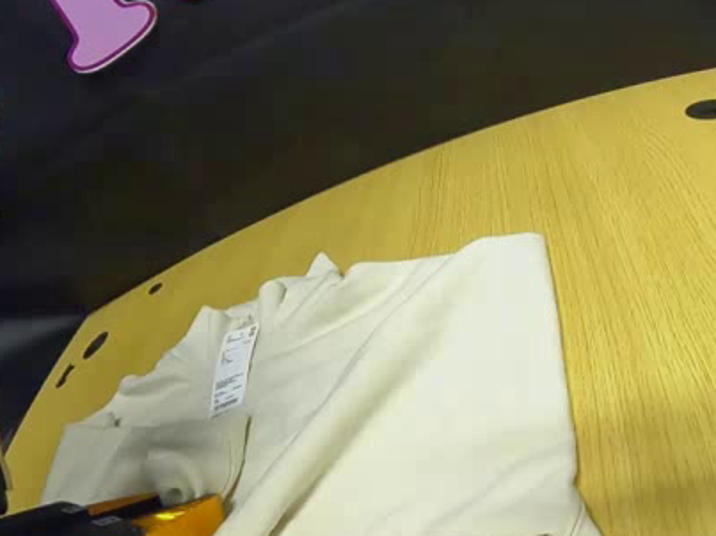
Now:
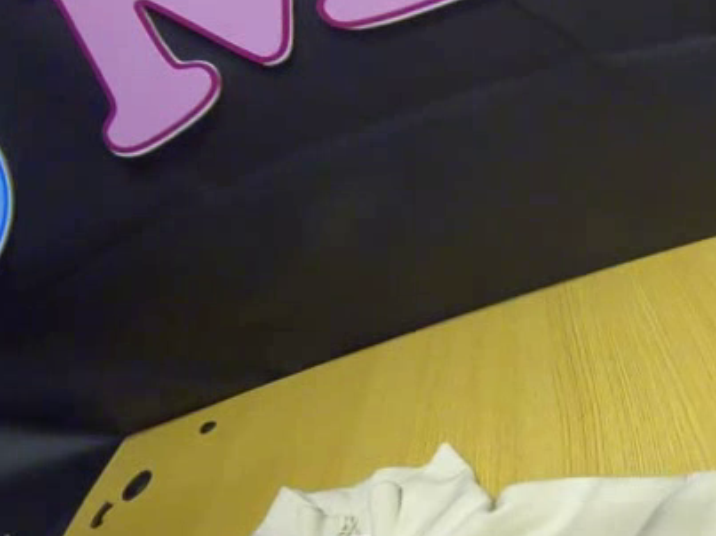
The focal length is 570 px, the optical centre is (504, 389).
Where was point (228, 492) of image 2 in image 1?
[165, 328]
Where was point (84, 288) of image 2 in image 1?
[54, 181]
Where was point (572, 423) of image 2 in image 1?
[418, 235]
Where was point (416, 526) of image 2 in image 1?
[291, 309]
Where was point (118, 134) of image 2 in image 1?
[79, 57]
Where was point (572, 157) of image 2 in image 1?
[432, 42]
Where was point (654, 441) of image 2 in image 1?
[472, 239]
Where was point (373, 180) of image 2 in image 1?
[276, 72]
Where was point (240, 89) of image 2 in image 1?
[171, 17]
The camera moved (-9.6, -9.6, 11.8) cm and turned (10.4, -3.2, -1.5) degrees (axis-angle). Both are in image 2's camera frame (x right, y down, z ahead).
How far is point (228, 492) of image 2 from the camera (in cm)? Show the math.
Match in image 1: (165, 328)
Lens distortion: too large to triangulate
Depth: about 50.3 cm
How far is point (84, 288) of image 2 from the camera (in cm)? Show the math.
Match in image 1: (54, 181)
Lens distortion: too large to triangulate
Depth: about 47.7 cm
